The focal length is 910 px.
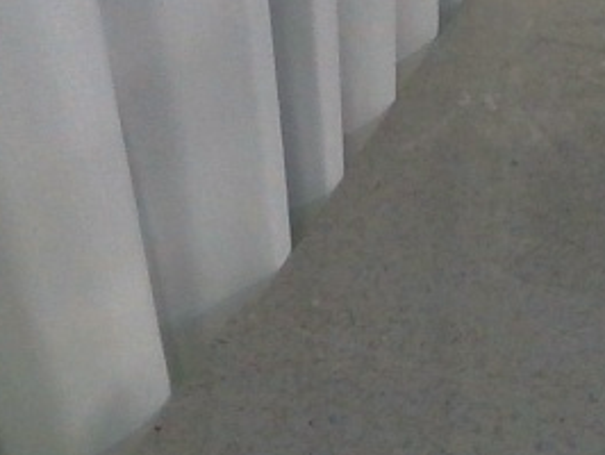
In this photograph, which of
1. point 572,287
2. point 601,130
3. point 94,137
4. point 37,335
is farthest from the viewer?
point 601,130

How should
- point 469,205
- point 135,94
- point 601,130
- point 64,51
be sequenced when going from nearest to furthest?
point 64,51 → point 135,94 → point 469,205 → point 601,130

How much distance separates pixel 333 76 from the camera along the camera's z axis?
25.35 inches

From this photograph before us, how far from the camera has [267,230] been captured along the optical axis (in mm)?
624

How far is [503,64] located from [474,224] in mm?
233

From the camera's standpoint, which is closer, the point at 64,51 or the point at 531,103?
the point at 64,51

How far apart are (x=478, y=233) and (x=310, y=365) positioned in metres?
0.162

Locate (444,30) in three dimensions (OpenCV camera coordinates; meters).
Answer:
(0.137, -0.193, 0.897)

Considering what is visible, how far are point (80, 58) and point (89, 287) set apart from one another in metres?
0.132

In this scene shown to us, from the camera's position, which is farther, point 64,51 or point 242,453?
point 242,453

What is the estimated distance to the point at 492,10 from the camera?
922 mm

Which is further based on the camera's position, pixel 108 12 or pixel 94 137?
pixel 108 12

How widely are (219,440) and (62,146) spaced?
21.4 cm

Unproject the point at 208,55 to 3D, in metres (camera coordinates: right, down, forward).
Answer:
(-0.056, -0.101, 0.528)

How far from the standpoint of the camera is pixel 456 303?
0.599 metres

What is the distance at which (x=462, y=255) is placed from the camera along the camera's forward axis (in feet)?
2.078

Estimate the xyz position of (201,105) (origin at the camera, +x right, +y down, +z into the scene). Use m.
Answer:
(-0.062, -0.074, 0.545)

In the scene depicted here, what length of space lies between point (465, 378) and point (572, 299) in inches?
3.76

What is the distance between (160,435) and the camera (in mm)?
547

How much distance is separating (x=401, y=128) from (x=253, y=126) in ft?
0.736

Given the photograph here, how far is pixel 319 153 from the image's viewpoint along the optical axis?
2.178 feet

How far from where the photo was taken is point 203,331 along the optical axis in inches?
25.47

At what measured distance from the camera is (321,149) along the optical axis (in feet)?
2.170
